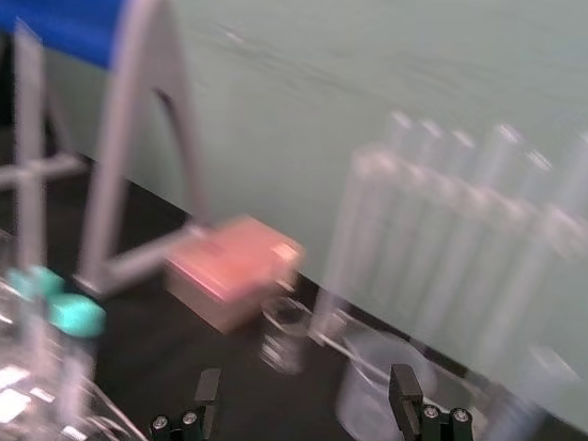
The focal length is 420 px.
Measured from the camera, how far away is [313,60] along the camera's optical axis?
2.237 feet

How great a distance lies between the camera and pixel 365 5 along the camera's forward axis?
60.7 centimetres

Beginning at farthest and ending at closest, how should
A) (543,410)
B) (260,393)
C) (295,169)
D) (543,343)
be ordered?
(295,169) > (543,343) > (543,410) > (260,393)

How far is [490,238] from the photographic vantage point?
56.0cm

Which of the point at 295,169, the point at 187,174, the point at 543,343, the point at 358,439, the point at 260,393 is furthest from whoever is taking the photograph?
the point at 295,169

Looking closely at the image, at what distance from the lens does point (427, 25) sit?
56.7 centimetres

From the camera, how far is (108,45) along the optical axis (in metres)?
0.362

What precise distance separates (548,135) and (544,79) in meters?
0.066

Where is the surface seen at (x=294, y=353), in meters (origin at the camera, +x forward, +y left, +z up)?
(0.356, 0.000, -0.114)

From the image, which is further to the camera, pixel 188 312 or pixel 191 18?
pixel 191 18

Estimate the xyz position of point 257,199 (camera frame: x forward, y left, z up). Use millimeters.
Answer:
(857, 75, 43)

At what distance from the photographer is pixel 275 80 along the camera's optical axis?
73.9 centimetres

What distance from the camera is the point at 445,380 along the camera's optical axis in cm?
37.3

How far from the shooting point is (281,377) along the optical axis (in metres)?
0.355

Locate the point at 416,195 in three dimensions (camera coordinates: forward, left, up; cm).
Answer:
(63.7, -18.3, 3.7)

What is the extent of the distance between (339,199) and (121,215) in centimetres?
36.0

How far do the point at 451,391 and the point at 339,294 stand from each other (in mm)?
127

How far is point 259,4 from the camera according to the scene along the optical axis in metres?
0.711

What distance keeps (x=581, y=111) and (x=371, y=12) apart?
300 mm

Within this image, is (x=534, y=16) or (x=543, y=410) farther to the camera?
(x=534, y=16)

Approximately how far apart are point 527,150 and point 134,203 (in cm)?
52.3

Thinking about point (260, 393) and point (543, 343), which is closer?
point (260, 393)

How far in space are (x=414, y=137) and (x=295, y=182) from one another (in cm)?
24.6
